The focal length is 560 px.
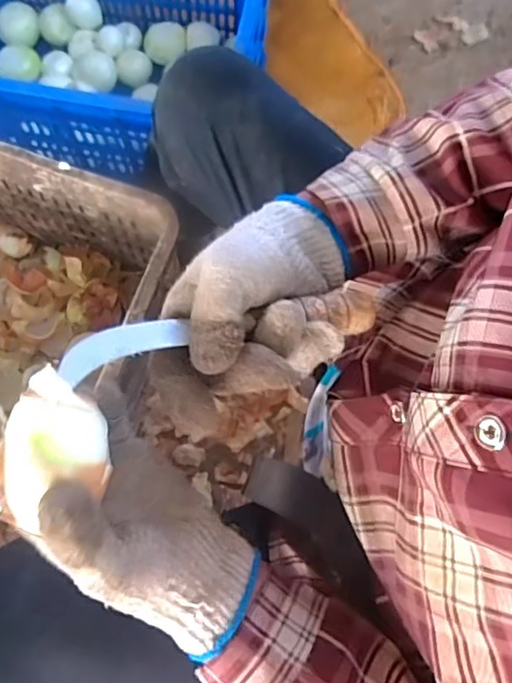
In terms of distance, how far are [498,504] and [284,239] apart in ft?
0.564

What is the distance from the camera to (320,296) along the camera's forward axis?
0.322 meters

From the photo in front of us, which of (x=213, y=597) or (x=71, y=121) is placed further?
(x=71, y=121)

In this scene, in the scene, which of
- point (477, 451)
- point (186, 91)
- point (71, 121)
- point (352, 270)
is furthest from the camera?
point (71, 121)

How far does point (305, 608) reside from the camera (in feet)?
1.042

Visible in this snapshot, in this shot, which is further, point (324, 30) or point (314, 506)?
point (324, 30)

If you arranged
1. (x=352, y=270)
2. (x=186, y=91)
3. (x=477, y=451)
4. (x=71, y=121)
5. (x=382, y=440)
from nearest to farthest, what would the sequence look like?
(x=477, y=451)
(x=382, y=440)
(x=352, y=270)
(x=186, y=91)
(x=71, y=121)

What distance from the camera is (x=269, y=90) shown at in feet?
1.538

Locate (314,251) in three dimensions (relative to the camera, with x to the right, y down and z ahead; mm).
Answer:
(33, -53, 331)

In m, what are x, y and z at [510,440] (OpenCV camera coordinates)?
(0.087, 0.034, 0.210)

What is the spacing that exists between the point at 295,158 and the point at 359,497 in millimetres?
282

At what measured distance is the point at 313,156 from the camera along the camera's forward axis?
47.2 cm

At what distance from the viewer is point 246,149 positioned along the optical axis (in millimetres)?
471

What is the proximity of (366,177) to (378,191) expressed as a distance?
0.037ft

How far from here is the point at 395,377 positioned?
32.4 cm

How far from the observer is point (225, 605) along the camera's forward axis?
29.7cm

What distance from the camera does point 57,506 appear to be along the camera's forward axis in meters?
0.237

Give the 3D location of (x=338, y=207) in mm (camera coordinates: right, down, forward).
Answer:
(46, -77, 324)

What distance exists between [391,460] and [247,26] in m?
0.803

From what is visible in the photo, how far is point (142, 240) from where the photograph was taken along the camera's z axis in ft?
2.419

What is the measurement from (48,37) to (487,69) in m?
0.829

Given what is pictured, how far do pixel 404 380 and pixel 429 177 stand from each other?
0.385ft

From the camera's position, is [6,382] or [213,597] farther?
[6,382]
